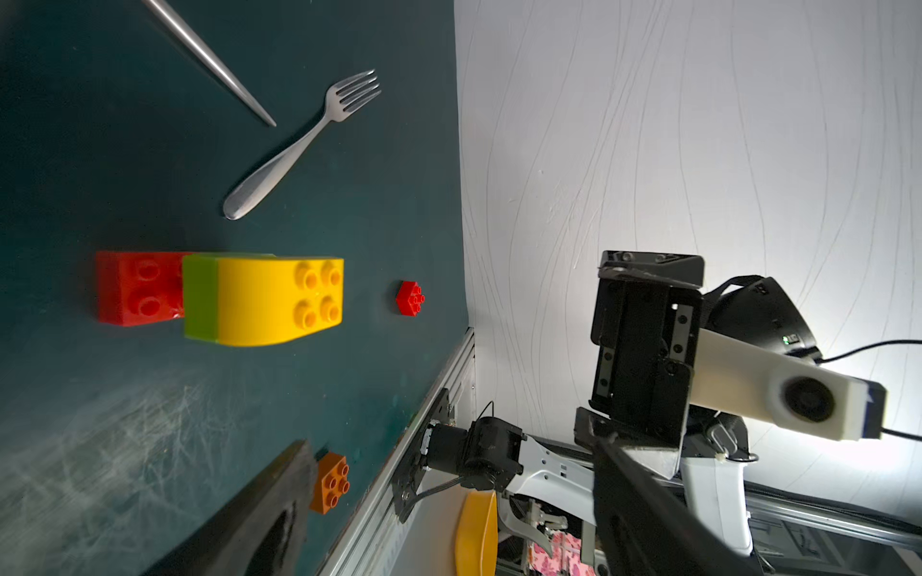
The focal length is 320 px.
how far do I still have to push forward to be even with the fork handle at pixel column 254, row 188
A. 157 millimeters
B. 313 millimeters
A.
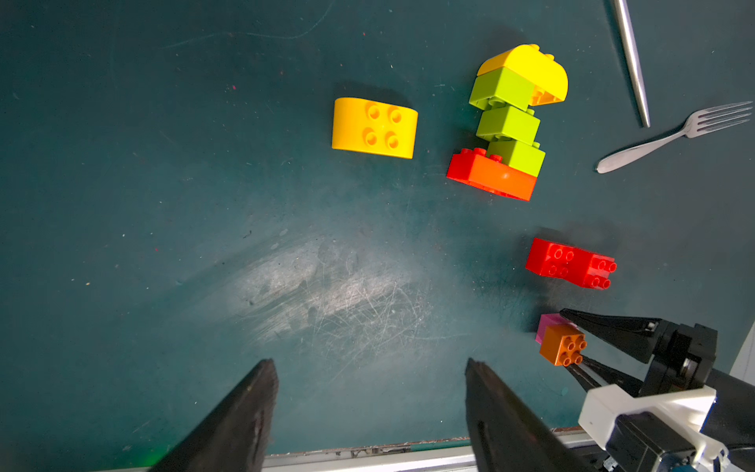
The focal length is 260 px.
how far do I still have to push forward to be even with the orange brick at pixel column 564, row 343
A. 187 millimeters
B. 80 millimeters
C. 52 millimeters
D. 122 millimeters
D.
